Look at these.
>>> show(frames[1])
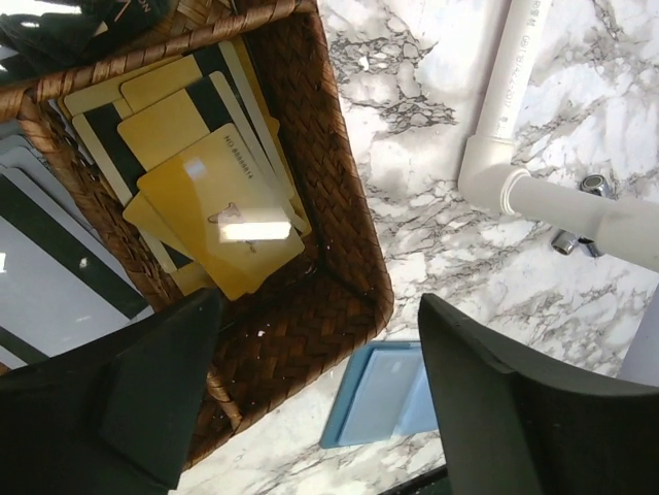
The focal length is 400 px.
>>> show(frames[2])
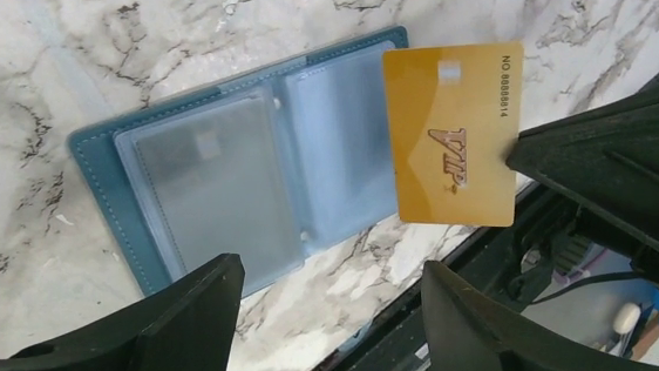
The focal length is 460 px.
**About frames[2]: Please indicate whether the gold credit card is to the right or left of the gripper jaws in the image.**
right

